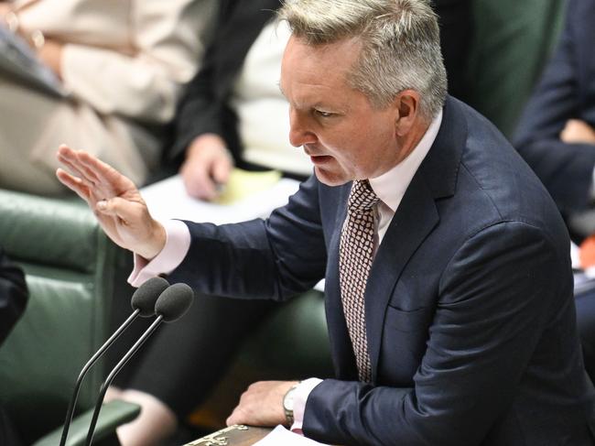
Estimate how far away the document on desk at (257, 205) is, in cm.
823.6
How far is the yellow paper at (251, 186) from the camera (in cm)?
828.3
